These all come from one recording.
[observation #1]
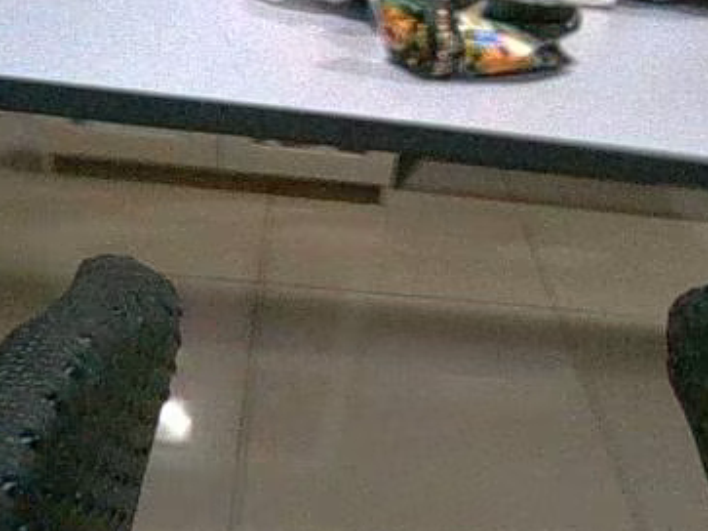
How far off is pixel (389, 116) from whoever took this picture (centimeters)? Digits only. 37.4
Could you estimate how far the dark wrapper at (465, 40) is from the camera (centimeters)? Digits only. 41.6
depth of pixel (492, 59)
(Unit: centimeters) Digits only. 41.9
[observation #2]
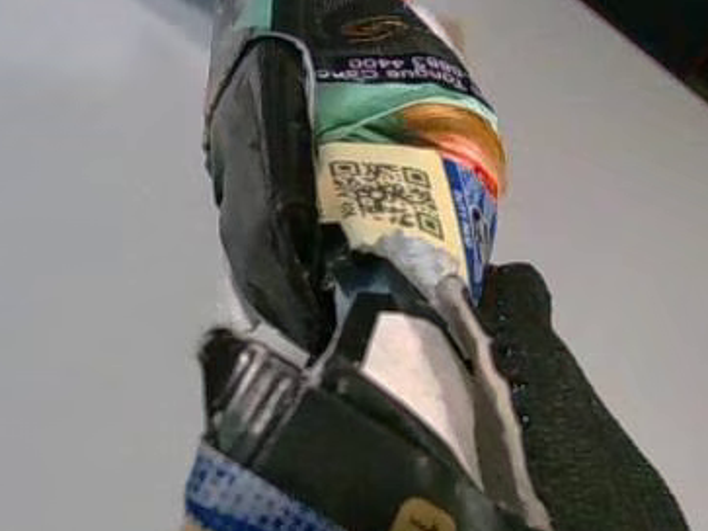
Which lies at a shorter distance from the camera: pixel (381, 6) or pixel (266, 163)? pixel (266, 163)
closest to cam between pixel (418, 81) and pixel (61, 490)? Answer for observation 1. pixel (61, 490)
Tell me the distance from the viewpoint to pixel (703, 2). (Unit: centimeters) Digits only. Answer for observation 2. 97.9
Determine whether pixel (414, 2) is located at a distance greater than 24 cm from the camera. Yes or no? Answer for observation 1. yes
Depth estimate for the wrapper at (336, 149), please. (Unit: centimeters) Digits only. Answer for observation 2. 7.6
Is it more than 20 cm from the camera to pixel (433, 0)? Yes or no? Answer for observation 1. yes
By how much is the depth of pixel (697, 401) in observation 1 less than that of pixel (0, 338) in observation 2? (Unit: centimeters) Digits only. 8.0
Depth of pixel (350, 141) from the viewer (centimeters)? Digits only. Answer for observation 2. 7.8
